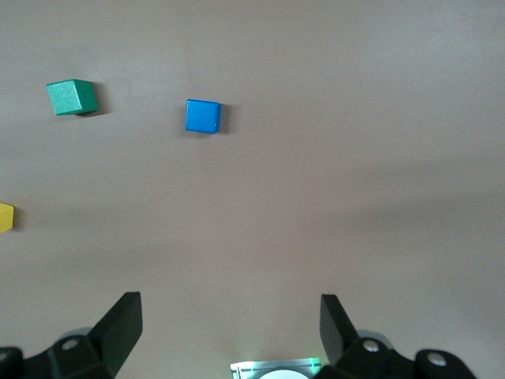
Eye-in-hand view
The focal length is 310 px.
I need the blue cube near <203, 117> at the green cube near <70, 97>. Do I move it left or right in the picture?
Left

Is the blue cube near <203, 117> too wide for the fingers, given they open to 90mm? Return a boolean.
False

